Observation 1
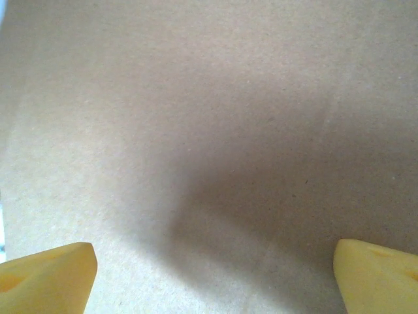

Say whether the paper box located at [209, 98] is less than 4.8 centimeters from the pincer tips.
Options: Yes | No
No
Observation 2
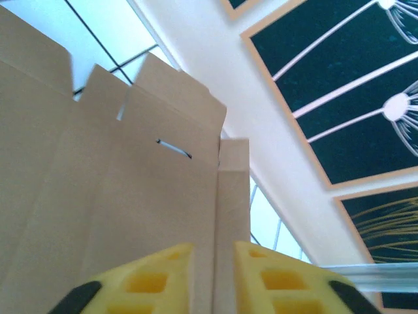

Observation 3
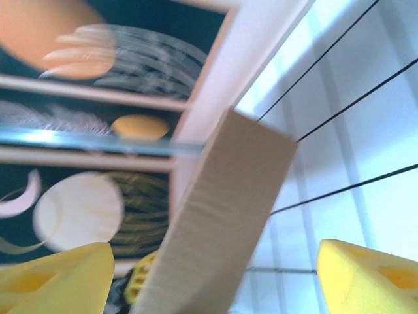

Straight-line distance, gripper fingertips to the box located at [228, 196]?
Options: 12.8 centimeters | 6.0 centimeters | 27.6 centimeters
6.0 centimeters
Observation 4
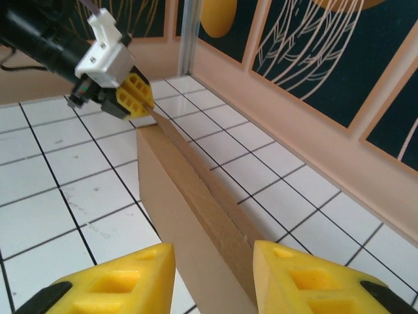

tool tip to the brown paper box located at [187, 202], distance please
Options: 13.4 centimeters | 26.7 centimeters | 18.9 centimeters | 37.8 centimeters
18.9 centimeters
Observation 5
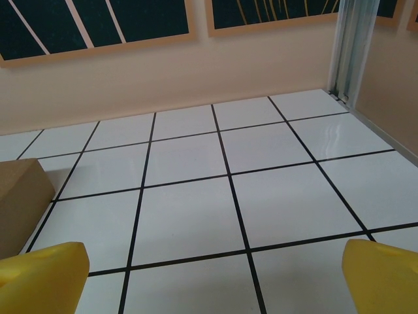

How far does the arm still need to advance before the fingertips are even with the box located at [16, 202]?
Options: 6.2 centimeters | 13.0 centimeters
13.0 centimeters
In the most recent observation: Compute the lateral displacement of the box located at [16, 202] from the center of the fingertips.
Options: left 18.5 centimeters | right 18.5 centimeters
left 18.5 centimeters
